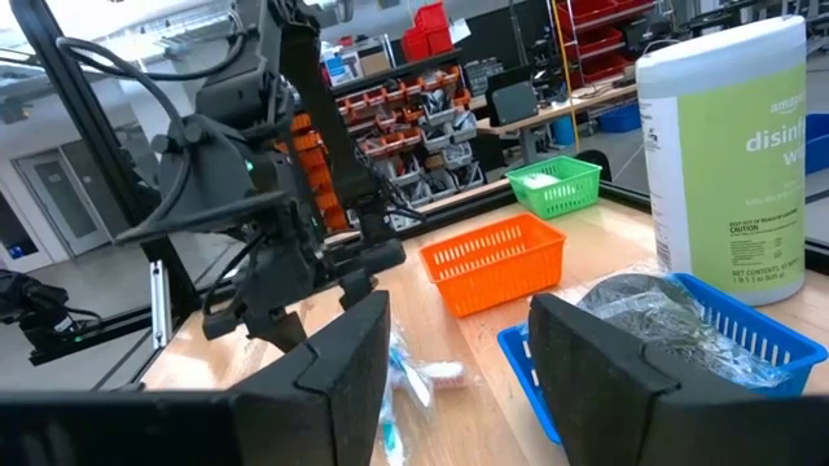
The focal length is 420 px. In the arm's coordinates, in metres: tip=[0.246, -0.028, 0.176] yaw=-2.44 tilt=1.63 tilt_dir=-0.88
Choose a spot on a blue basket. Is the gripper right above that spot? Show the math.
Blue basket: pixel (779, 344)
Spot straight below the gripper: below the picture
Offset right in the picture ≈ 0.163 m
Offset up in the picture ≈ 0.111 m
Picture right, in the arm's axes = (cos(yaw), sin(yaw)) = (cos(-2.44), sin(-2.44)) = (-0.764, -0.645)
Picture up, in the arm's axes = (-sin(yaw), cos(yaw)) = (0.645, -0.764)
Move = offset right × picture right + offset up × picture up = 0.163 × (-0.764, -0.645) + 0.111 × (0.645, -0.764) = (-0.053, -0.190) m
New position = tip + move = (0.246, -0.028) + (-0.053, -0.190) = (0.193, -0.218) m
Length of the move = √((-0.053)² + (-0.190)²) = 0.197 m
Lined up (within 0.02 m)? 0.197 ≥ 0.02, so no
